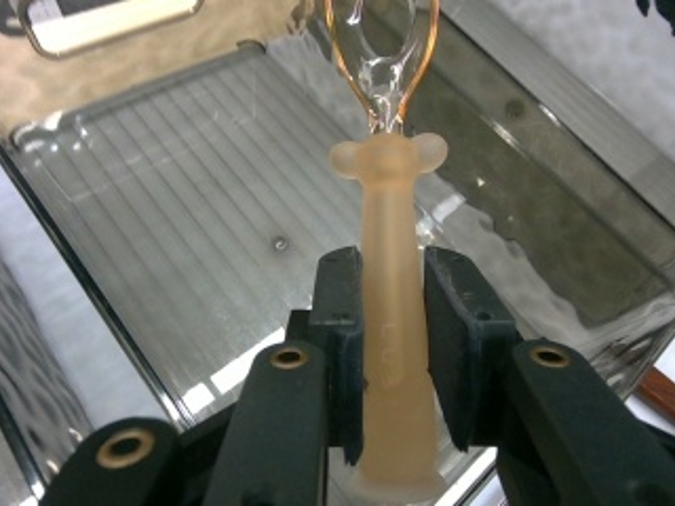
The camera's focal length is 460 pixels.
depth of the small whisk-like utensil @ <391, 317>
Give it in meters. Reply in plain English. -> From where the picture was taken, the small whisk-like utensil @ <391, 317> is about 0.089 m away.
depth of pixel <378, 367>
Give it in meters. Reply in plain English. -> From where the picture was taken, pixel <378, 367> is about 0.088 m away.
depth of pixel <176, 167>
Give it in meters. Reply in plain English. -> From where the picture was taken, pixel <176, 167> is about 0.238 m away.
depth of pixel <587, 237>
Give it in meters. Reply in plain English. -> From where the picture was taken, pixel <587, 237> is about 0.171 m away.
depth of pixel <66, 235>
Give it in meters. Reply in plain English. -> From where the picture was taken, pixel <66, 235> is about 0.212 m away.
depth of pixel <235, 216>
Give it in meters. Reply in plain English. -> From where the picture was taken, pixel <235, 216> is about 0.229 m away.
